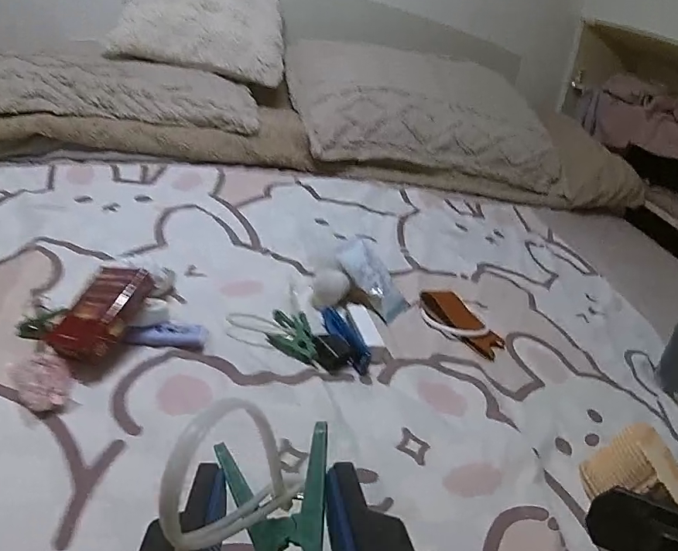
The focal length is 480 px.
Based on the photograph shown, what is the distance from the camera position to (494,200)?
1.044 m

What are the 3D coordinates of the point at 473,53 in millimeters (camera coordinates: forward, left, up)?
(1367, -442, 717)

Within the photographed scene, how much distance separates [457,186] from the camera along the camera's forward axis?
102.2cm

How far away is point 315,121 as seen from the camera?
3.088ft

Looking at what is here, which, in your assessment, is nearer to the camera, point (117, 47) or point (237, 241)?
point (237, 241)

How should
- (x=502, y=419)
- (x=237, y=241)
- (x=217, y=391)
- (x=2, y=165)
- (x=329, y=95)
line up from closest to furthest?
1. (x=217, y=391)
2. (x=502, y=419)
3. (x=237, y=241)
4. (x=2, y=165)
5. (x=329, y=95)

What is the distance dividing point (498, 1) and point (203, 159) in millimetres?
1138

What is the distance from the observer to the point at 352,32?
1.227m

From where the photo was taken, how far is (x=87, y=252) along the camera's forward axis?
0.480m

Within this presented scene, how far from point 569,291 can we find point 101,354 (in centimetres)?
66.8

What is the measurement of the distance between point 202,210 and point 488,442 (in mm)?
461

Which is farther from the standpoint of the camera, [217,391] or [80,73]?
[80,73]

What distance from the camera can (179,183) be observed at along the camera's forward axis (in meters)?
0.695

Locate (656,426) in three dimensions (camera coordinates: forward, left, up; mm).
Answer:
(443, -376, -151)

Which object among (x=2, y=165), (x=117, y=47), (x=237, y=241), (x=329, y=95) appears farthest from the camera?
(x=329, y=95)

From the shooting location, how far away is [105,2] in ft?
3.215

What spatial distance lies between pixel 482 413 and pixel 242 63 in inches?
33.53

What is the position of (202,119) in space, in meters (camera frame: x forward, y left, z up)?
(0.830, 0.242, 0.297)

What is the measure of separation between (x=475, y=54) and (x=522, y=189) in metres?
0.574

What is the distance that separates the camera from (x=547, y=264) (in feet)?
2.541

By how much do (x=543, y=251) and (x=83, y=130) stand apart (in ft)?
2.786

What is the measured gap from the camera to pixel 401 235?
0.715 meters

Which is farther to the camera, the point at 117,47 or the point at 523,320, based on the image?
the point at 117,47
